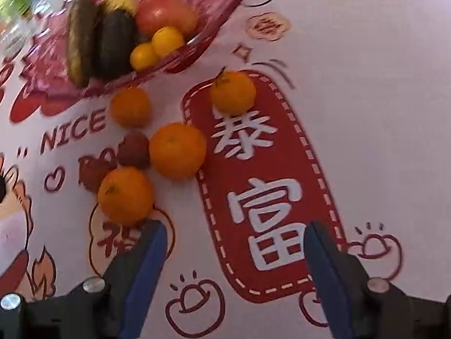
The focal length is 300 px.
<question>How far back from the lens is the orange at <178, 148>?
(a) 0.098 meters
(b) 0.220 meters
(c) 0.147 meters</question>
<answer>b</answer>
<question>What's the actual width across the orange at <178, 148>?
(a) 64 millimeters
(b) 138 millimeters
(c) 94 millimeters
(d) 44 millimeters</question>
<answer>d</answer>
